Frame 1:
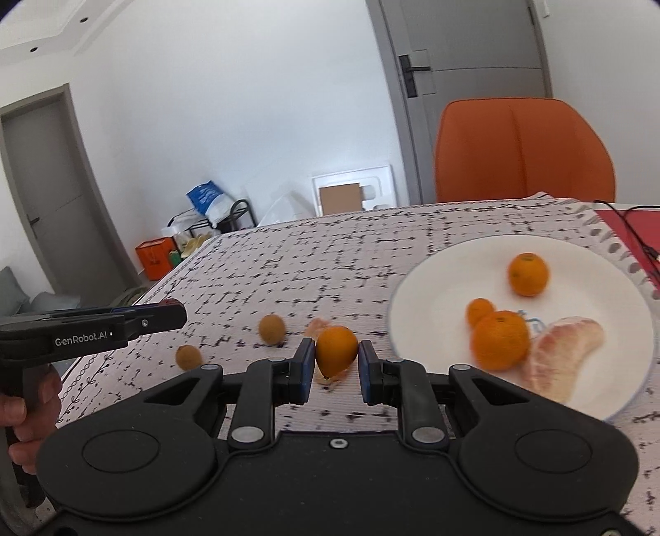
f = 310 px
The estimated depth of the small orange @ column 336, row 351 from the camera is 0.126 metres.
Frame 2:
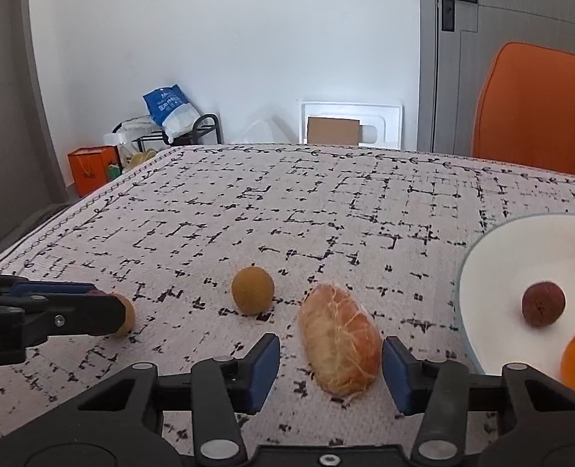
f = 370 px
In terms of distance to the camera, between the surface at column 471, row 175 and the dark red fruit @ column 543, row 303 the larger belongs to the surface at column 471, row 175.
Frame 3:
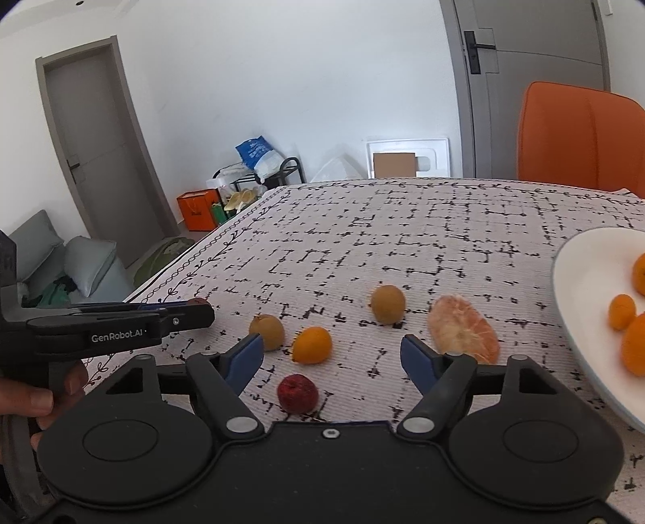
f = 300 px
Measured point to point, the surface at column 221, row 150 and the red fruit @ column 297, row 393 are 2.260 metres apart.
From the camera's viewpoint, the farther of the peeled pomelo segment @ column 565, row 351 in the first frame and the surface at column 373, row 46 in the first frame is the surface at column 373, row 46 in the first frame.
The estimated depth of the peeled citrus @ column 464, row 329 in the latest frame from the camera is 0.170 metres.
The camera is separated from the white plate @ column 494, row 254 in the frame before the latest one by 0.185 metres.
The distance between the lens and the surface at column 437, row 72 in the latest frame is 1.227 metres.
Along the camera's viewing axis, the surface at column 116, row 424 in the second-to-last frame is 0.059 metres out.
